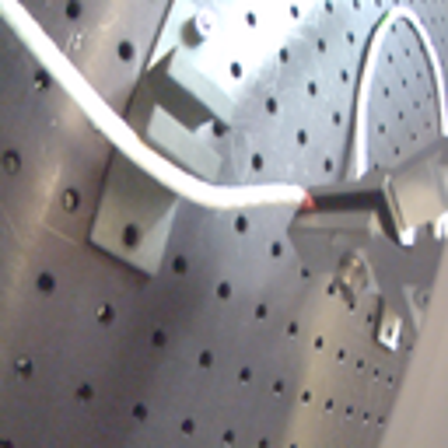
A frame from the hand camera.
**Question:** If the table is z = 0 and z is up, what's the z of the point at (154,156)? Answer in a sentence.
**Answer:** Its height is 2.8 cm.

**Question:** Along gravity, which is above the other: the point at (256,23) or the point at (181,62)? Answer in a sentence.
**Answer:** It's the point at (181,62).

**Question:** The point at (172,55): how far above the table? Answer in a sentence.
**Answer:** It's 2.7 cm up.

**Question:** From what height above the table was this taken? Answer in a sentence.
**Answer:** The camera is at 13.2 cm.

